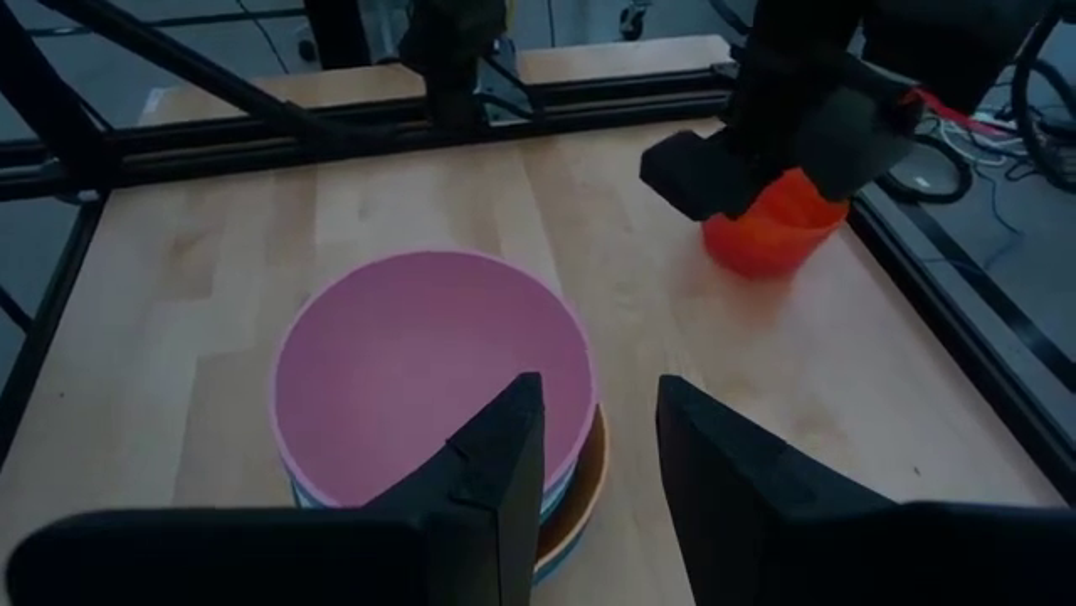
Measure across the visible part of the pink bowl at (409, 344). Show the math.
Actual size ≈ 14.7 cm
Edge pixels: (272, 389), (589, 361)
Size in pixels = √((589 - 272)² + (389 - 361)²) = 318 px
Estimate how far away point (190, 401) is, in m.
0.41
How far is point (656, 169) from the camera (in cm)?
35.5
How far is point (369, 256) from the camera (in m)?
0.51
